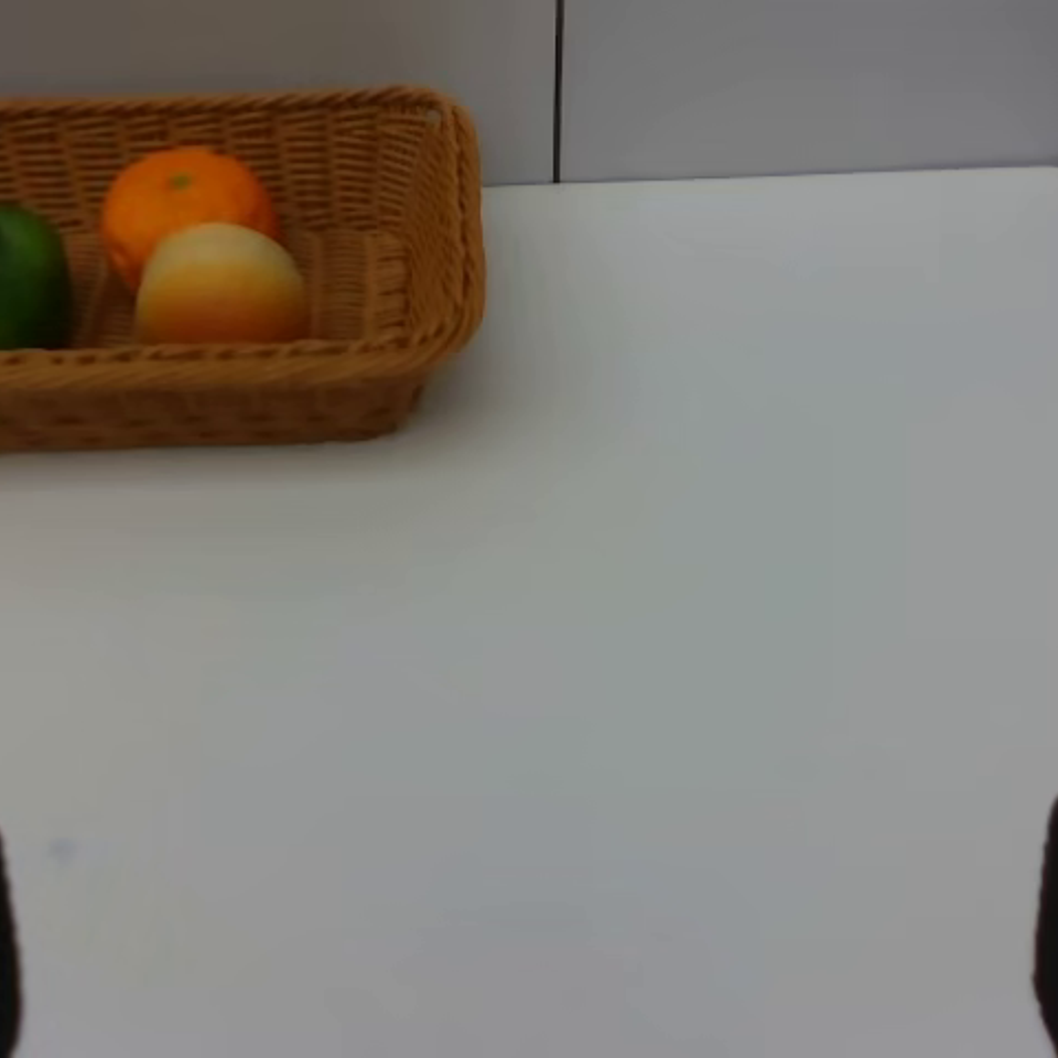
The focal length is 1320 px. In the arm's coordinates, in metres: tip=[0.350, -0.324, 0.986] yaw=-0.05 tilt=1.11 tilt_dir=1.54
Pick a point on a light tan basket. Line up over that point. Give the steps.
Light tan basket: at (109, 400)
Spot straight below the gripper: below the image
Gap right in the image ≈ -0.154 m
Gap up in the image ≈ 0.319 m
Image right, in the arm's axes = (cos(yaw), sin(yaw)) = (cos(-0.05), sin(-0.05)) = (0.999, -0.050)
Image up, in the arm's axes = (-sin(yaw), cos(yaw)) = (0.050, 0.999)
Move = gap right · image right + gap up · image up = -0.154 · (0.999, -0.050) + 0.319 · (0.050, 0.999) = (-0.138, 0.326) m
Goal = tip + move = (0.350, -0.324) + (-0.138, 0.326) = (0.212, 0.002) m
Distance to move = √((-0.138)² + 0.326²) = 0.354 m
Lined up before the move (within 0.02 m)? 0.354 ≥ 0.02, so no
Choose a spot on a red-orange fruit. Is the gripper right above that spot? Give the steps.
Red-orange fruit: at (217, 289)
Spot straight below the gripper: below the image
Gap right in the image ≈ -0.110 m
Gap up in the image ≈ 0.346 m
Image right, in the arm's axes = (cos(yaw), sin(yaw)) = (cos(-0.05), sin(-0.05)) = (0.999, -0.050)
Image up, in the arm's axes = (-sin(yaw), cos(yaw)) = (0.050, 0.999)
Move = gap right · image right + gap up · image up = -0.110 · (0.999, -0.050) + 0.346 · (0.050, 0.999) = (-0.093, 0.351) m
Goal = tip + move = (0.350, -0.324) + (-0.093, 0.351) = (0.257, 0.027) m
Distance to move = √((-0.093)² + 0.351²) = 0.363 m
Lined up (within 0.02 m)? 0.363 ≥ 0.02, so no
